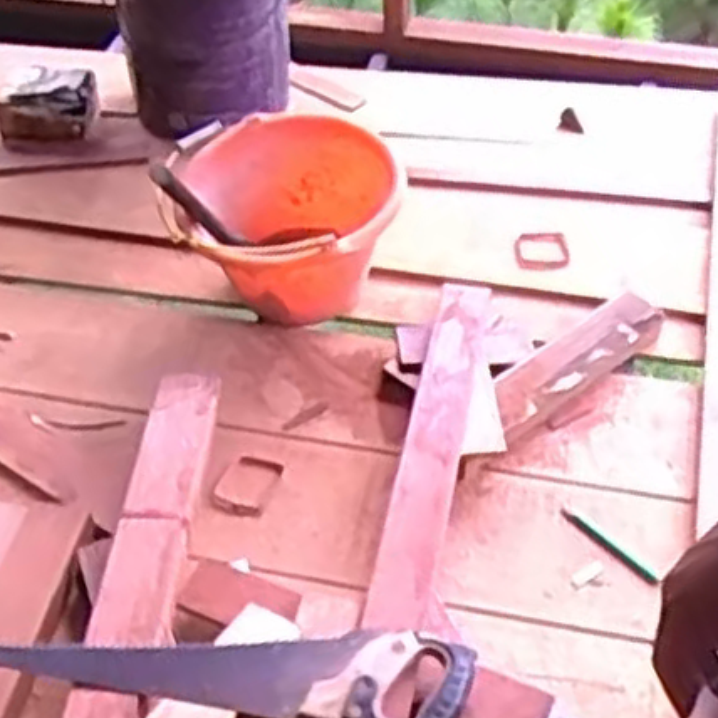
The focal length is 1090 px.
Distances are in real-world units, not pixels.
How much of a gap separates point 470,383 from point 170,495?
0.412m

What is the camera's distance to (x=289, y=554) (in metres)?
1.266

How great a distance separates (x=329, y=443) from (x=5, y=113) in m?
0.884

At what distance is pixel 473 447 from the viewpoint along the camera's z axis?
52.17 inches

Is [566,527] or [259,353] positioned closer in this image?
[566,527]

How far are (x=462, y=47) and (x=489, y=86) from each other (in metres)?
0.152

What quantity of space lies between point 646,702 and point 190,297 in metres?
0.850

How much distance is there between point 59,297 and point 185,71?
1.357 ft

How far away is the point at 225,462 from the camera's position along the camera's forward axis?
54.16 inches

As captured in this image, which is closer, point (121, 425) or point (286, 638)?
point (286, 638)

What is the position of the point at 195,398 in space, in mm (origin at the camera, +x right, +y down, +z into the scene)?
(-194, 46, 1293)

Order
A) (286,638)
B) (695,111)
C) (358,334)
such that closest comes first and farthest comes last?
(286,638) < (358,334) < (695,111)

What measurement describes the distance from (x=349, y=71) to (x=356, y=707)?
127.5 cm

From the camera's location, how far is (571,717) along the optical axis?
1127 millimetres

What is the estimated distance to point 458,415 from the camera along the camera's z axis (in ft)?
4.421

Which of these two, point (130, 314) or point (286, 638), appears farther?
point (130, 314)

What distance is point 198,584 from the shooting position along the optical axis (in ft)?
4.036

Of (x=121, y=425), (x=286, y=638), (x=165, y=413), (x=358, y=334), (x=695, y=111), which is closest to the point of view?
(x=286, y=638)

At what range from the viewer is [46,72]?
6.218 feet

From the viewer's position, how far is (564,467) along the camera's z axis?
136.8 centimetres

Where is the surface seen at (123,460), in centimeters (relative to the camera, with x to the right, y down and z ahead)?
(-28.6, 12.3, 132.6)

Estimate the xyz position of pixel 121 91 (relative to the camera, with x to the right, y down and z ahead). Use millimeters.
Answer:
(-438, -494, 1988)

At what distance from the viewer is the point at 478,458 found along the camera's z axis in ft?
4.395
